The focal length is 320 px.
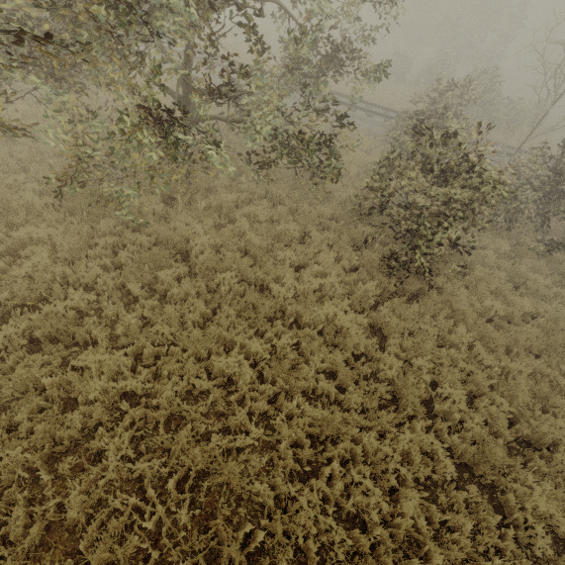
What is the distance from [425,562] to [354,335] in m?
3.48

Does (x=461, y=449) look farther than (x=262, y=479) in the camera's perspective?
Yes

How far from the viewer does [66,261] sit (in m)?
6.33

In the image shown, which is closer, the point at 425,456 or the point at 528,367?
the point at 425,456

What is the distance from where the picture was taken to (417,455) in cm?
535

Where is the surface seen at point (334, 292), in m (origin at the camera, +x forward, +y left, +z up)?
(7.67, -1.26, -0.23)

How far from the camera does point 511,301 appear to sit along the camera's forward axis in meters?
9.18

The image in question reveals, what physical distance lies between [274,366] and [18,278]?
4.96 metres

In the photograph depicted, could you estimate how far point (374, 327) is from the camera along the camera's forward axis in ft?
24.6

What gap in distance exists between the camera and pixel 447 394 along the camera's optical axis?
20.4 feet

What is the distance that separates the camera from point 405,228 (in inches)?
292

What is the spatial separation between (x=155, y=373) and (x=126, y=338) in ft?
2.80

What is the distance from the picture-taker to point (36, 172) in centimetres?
804

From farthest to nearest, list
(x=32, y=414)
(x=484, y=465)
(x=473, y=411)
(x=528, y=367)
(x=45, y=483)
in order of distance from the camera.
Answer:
(x=528, y=367), (x=473, y=411), (x=484, y=465), (x=32, y=414), (x=45, y=483)

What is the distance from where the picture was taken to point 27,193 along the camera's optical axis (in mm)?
6902

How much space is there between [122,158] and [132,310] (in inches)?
127

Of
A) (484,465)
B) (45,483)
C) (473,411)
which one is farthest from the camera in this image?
(473,411)

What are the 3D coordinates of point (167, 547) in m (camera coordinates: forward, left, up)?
(4.04, 1.43, -3.29)

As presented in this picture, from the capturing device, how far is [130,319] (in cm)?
575

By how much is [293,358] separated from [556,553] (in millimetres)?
4922

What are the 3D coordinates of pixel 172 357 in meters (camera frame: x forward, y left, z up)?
(5.60, 1.94, -1.32)

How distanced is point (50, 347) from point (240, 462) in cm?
361
